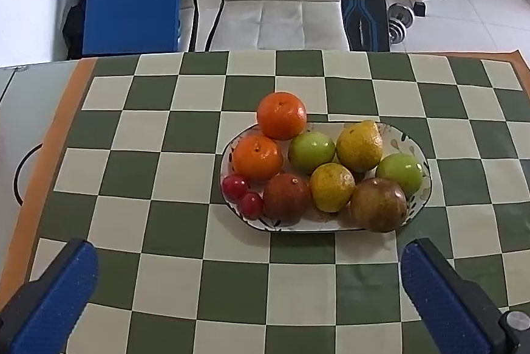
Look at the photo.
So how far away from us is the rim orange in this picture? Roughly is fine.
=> I'd estimate 45 centimeters.
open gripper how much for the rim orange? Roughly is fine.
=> Just about 6 centimeters.
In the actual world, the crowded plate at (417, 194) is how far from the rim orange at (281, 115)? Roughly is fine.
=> Just about 20 centimeters.
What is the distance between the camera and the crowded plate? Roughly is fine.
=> I'd say 44 centimeters.
